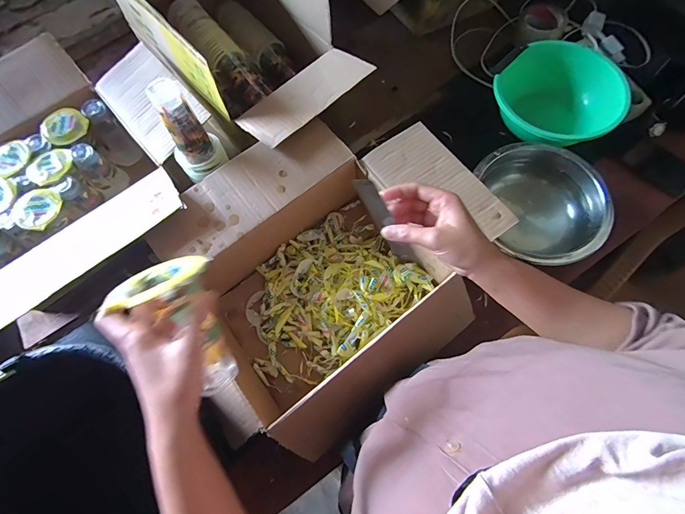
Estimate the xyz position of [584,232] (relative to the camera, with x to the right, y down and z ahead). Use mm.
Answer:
(415, -42, 613)

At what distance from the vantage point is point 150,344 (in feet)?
0.925

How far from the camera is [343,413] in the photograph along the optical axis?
1.716 feet

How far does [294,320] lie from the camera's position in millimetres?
598

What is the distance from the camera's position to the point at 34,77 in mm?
622

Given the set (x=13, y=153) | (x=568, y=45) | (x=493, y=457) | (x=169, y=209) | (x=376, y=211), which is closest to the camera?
(x=493, y=457)

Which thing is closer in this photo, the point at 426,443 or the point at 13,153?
the point at 426,443

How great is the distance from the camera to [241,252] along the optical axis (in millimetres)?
603

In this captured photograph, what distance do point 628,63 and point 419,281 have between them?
0.661m

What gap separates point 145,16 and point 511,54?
26.10 inches

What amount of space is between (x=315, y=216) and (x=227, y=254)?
6.62 inches

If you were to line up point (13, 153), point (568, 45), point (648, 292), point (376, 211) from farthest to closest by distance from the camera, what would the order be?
point (648, 292), point (568, 45), point (13, 153), point (376, 211)

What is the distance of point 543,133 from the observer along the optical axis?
629 millimetres

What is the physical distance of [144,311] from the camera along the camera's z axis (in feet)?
0.977

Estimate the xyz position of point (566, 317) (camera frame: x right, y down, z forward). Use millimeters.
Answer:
(211, 57, 336)

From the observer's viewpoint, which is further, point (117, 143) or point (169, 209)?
point (117, 143)

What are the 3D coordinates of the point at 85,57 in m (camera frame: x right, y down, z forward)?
(-0.595, -0.461, 0.825)

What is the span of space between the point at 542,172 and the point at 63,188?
81.7 centimetres

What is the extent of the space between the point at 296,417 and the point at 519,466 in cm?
34.9

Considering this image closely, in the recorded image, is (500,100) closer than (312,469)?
No

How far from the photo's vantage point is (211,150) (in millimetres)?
567

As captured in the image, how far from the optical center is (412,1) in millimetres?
746

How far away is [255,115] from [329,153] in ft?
0.471
